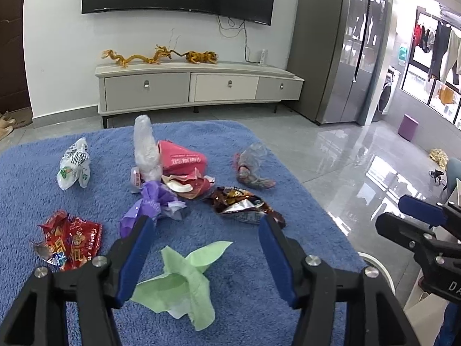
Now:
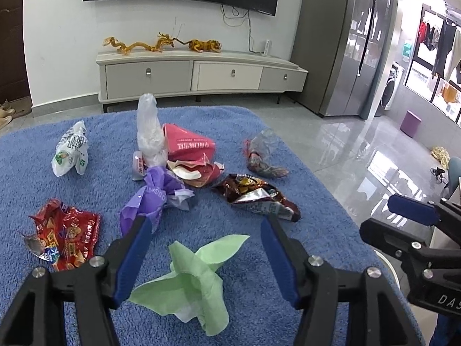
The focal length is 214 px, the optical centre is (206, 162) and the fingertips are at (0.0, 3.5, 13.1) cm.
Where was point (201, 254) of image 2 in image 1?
[191, 259]
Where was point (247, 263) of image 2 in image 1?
[234, 267]
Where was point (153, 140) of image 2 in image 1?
[148, 156]
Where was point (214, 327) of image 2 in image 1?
[202, 322]
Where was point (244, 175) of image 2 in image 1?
[231, 188]
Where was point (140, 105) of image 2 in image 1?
[136, 126]
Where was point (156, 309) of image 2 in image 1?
[151, 307]
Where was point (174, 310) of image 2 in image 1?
[167, 307]
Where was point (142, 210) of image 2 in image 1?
[139, 219]
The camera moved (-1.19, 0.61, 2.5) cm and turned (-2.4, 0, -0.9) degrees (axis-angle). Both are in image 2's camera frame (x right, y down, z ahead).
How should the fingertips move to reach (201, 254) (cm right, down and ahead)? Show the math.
In image 1: (191, 259)
Lens distortion: too large to triangulate
Depth by eye ≈ 16.1 cm
Right of the camera ≈ -0.4 cm
Down from the camera ≈ 7.4 cm
Offset = (right, down, depth) - fingertips = (-0.4, 7.4, 16.1) - (0.0, 3.5, 13.1) = (-0.4, 3.9, 3.0) cm
Between the fingers? no
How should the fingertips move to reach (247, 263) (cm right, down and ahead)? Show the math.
In image 1: (234, 267)
Lens distortion: too large to triangulate
Depth by eye ≈ 19.0 cm
Right of the camera ≈ 4.0 cm
Down from the camera ≈ 9.9 cm
Offset = (right, down, depth) - fingertips = (4.0, 9.9, 19.0) - (0.0, 3.5, 13.1) = (4.0, 6.4, 5.9) cm
Between the fingers? no
